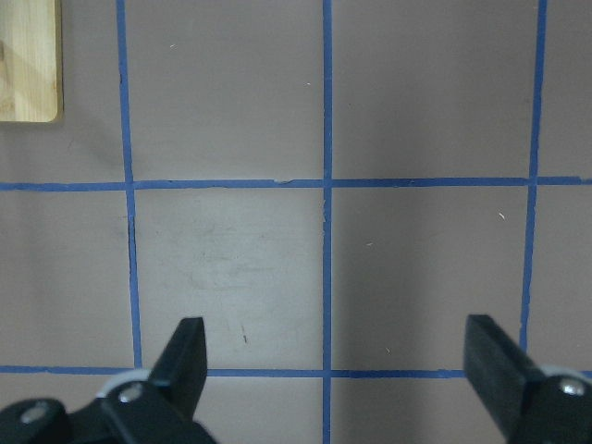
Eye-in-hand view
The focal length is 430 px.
I want to know how far the spot at [394, 204] is from the camera. Tell me briefly.
Looks like 51.4 cm.
Depth of the spot at [54, 30] from the viewer? Tell me briefly.
Depth: 49.9 cm.
What's the range from the camera to the spot at [436, 424]? Tell me briefly.
It's 54.5 cm away.
Along the viewing direction, how far away is the spot at [5, 211]? Tell me briefly.
That's 53.2 cm.
Work out how far the spot at [261, 414] is from the camera's viewpoint. Tell me briefly.
Roughly 55.2 cm from the viewpoint.
From this vantage point, how far off is the spot at [24, 365]? Tell me briefly.
It's about 55.5 cm away.
